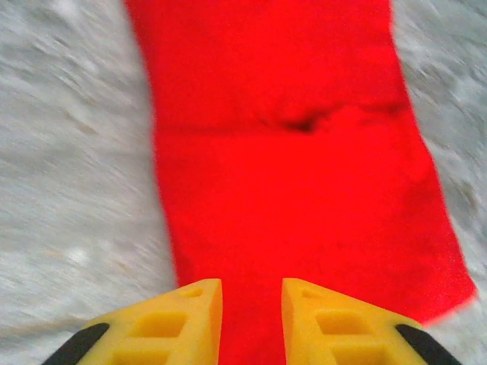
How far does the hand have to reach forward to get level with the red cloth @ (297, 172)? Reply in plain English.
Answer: Something like 5.8 inches.
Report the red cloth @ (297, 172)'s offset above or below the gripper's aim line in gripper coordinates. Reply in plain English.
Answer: Go 0.9 inches down.
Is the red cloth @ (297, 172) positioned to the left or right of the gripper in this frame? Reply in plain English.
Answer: It's right for the red cloth @ (297, 172).
